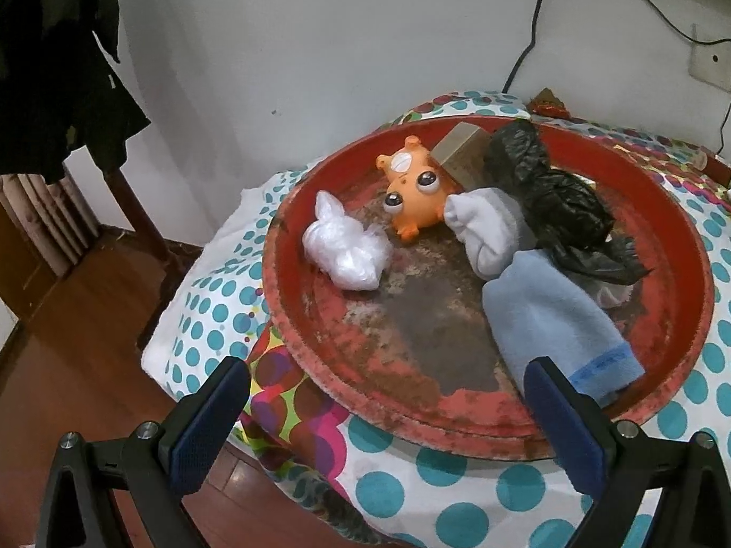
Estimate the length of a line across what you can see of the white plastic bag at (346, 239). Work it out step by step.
Real size ≈ 4.3 cm
Edges: (324, 273), (360, 221)
Size in pixels = √((360 - 324)² + (273 - 221)²) = 63 px
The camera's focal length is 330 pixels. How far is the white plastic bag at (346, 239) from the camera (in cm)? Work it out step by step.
Depth = focal length · real size / size in pixels = 330 · 4.3 / 63 = 22.5 cm
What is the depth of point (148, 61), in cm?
57.8
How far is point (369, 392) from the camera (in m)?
0.169
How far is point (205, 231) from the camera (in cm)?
107.0
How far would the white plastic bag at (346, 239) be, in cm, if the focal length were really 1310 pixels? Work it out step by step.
Depth = focal length · real size / size in pixels = 1310 · 4.3 / 63 = 89.4 cm
